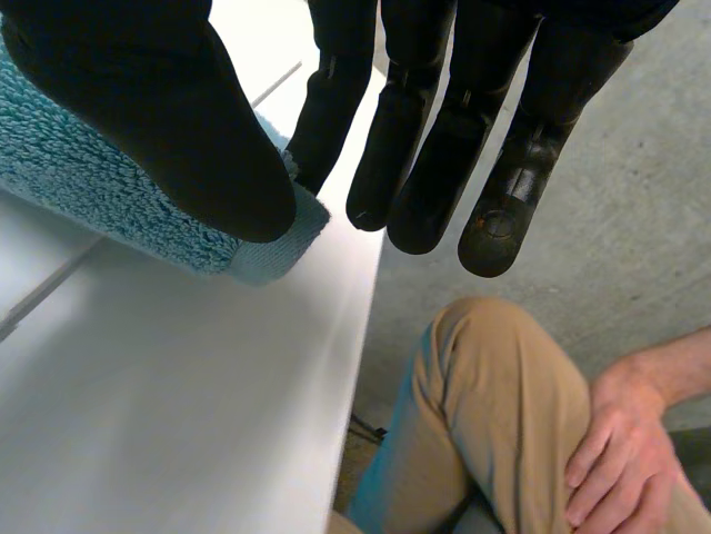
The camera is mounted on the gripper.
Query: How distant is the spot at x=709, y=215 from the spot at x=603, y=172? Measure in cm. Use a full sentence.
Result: Measured point to point, the spot at x=603, y=172 and the spot at x=709, y=215 are 15.7 centimetres apart.
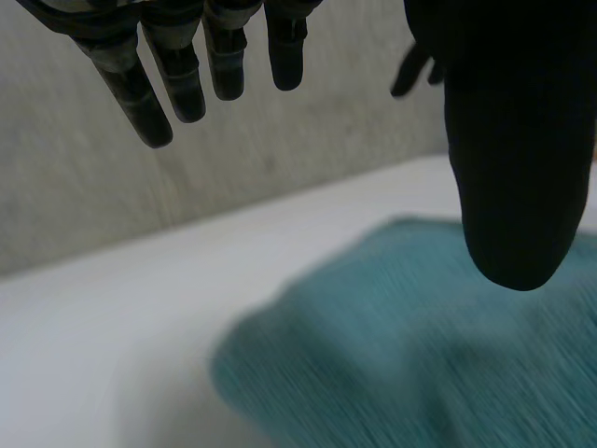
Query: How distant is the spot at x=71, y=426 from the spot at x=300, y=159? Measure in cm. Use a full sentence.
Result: Measured point to point, the spot at x=300, y=159 and the spot at x=71, y=426 are 58.4 centimetres apart.
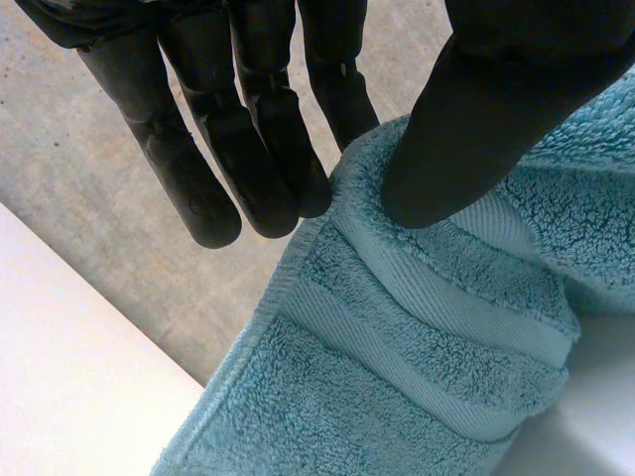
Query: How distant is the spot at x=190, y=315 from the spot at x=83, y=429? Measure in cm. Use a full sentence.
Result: Measured point to point, the spot at x=83, y=429 and the spot at x=190, y=315 are 26.8 centimetres apart.
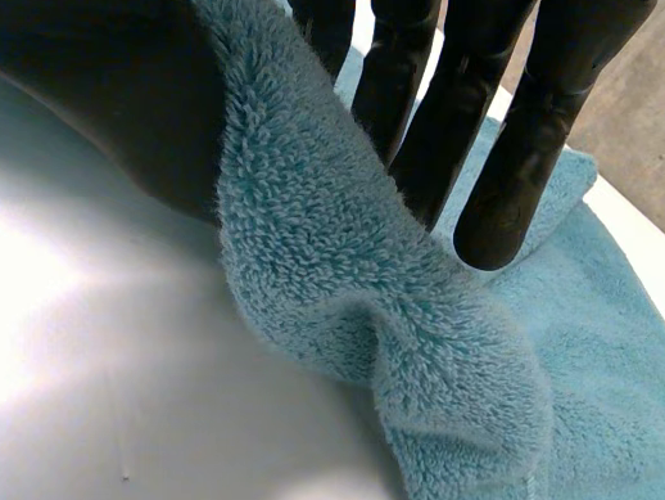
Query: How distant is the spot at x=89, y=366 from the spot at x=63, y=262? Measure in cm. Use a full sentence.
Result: Measured point to point, the spot at x=63, y=262 and the spot at x=89, y=366 are 3.5 centimetres apart.
